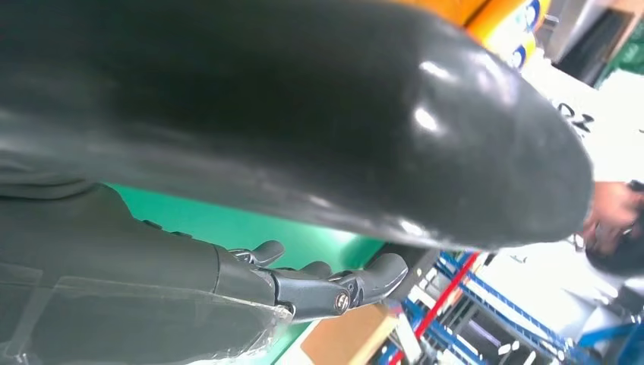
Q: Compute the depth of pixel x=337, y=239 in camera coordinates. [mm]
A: 620
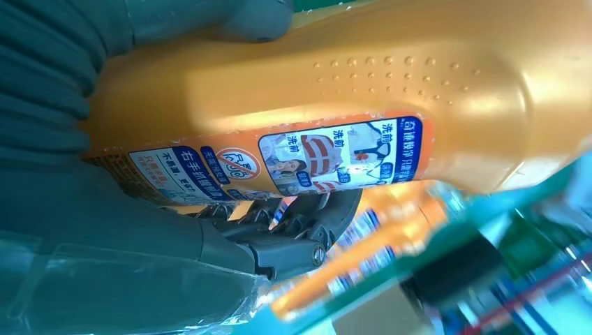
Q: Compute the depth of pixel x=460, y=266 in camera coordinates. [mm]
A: 728
